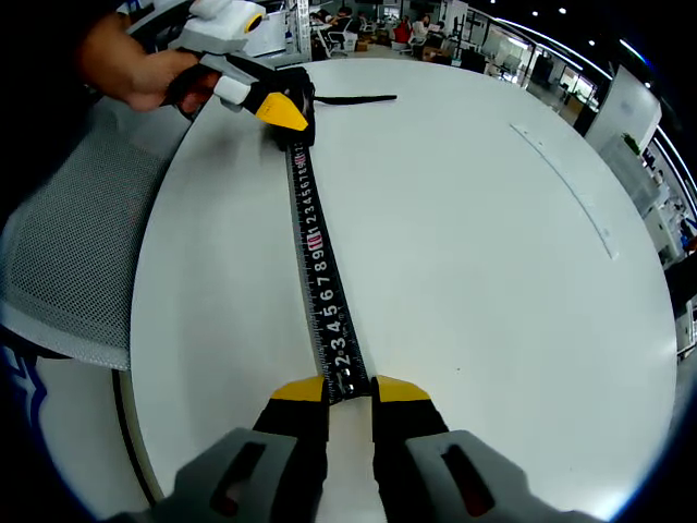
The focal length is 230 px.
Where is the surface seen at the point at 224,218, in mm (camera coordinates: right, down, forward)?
(-113, -45, 178)

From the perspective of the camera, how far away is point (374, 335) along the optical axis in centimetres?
13.7

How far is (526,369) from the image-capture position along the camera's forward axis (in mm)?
122

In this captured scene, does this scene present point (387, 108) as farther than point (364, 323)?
Yes

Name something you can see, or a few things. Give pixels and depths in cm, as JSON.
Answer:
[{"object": "blade", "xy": [318, 263], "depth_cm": 14.9}]

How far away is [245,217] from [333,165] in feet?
0.32

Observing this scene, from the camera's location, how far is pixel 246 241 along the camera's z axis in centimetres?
16.7

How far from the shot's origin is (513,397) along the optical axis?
114mm

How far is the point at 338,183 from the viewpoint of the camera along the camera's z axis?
19.3 cm

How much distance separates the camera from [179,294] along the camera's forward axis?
0.478ft

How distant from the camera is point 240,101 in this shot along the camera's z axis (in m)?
0.14

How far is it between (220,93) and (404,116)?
0.23 metres

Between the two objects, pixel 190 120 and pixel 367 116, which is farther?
pixel 190 120

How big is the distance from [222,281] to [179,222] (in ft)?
0.32

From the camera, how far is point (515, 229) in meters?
0.18

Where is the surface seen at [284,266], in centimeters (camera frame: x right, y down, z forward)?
(-4.8, -0.2, 15.7)

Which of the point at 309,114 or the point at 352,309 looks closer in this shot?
the point at 352,309

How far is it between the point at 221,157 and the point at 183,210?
0.09 meters
